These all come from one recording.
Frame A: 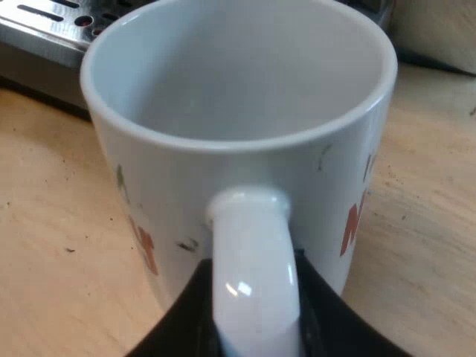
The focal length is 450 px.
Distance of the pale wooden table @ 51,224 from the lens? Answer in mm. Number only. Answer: 271
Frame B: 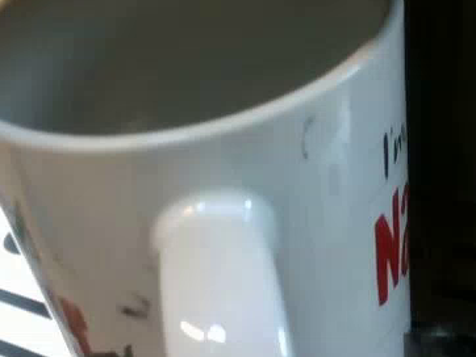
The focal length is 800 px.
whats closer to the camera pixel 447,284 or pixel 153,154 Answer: pixel 153,154
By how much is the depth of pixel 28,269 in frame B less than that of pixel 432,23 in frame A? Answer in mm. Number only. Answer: 70
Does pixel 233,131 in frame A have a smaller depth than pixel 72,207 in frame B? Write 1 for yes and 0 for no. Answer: 0
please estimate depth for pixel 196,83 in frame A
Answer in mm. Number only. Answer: 167
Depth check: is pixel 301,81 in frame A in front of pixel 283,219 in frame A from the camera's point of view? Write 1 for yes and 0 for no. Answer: 0
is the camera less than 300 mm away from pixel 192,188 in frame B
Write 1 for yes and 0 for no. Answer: 1
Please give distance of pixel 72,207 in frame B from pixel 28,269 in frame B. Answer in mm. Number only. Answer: 127
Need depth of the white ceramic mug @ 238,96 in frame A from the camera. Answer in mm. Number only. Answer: 171
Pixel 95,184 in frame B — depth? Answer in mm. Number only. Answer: 122
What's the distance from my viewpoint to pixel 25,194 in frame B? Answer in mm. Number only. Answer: 132
